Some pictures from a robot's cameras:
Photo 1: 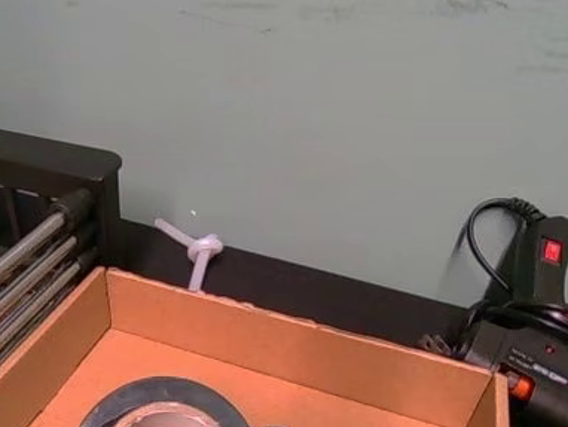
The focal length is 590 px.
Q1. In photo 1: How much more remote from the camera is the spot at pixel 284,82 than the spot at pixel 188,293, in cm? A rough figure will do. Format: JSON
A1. {"value_cm": 5}

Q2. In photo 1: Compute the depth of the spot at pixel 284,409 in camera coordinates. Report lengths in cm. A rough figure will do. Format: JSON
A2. {"value_cm": 28}

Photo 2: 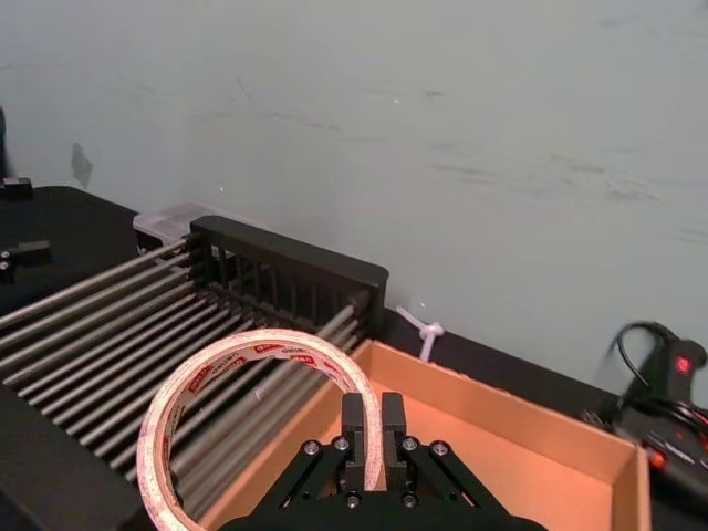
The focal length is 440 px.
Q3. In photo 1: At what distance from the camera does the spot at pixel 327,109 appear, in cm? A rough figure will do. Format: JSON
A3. {"value_cm": 34}

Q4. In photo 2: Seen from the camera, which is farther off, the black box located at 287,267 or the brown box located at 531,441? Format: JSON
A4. {"value": "black box"}

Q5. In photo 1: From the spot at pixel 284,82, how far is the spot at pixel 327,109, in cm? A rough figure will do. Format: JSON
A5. {"value_cm": 3}

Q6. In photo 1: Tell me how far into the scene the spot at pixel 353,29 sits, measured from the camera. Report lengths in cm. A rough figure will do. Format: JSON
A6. {"value_cm": 32}

